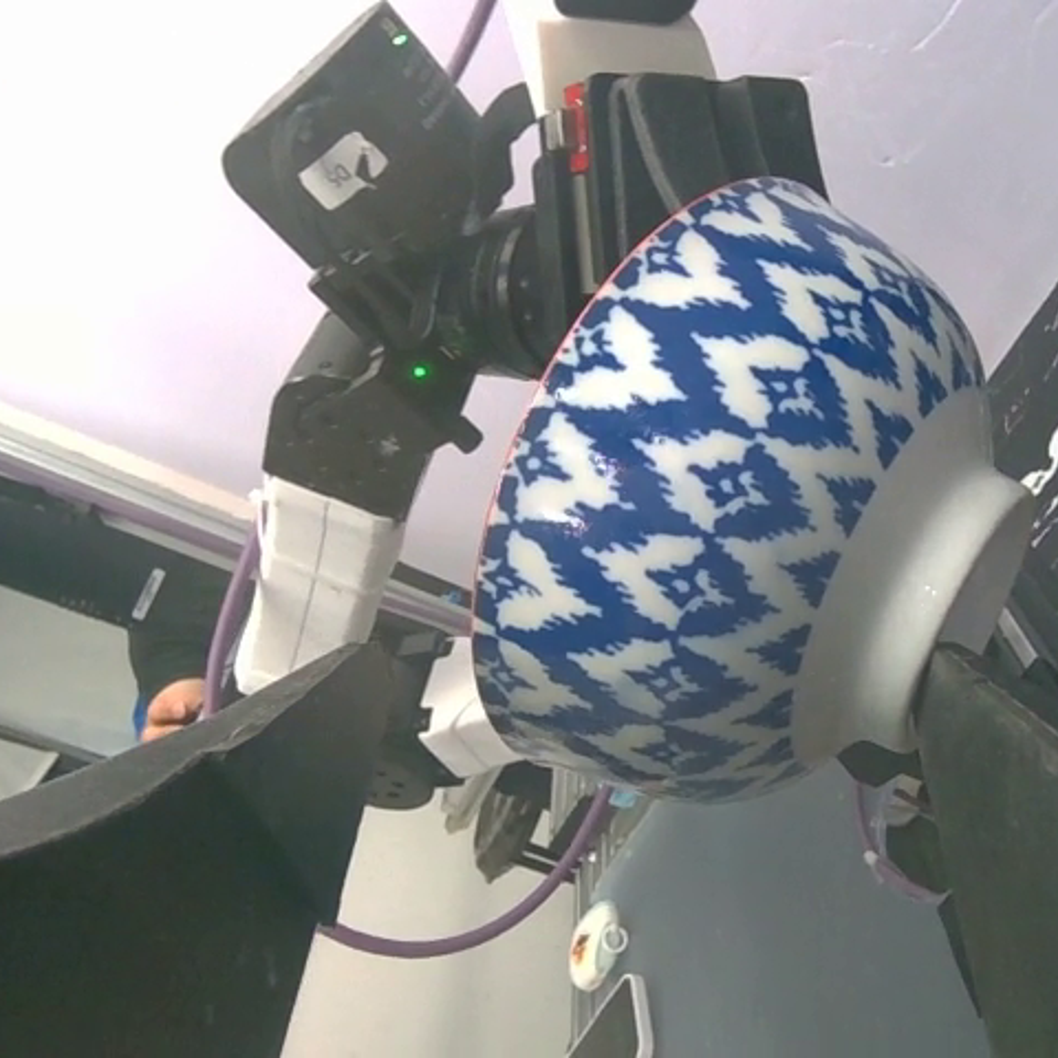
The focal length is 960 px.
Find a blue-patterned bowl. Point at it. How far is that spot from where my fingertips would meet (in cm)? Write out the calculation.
Where the fingertips would meet: at (610, 652), depth ≈ 14.9 cm
Blue-patterned bowl: at (752, 512), depth ≈ 12.7 cm
Ahead = object depth - fingertip depth = 12.7 - 14.9 = -2.2 cm
Right of the fingertips ≈ 2.0 cm
Down from the fingertips ≈ -2.1 cm
Distance = √(ahead² + right² + down²) = √((-2.2)² + 2.0² + (-2.1)²) = 3.6 cm
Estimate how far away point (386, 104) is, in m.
0.265
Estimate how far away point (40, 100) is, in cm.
59.1
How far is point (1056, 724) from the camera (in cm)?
10.2
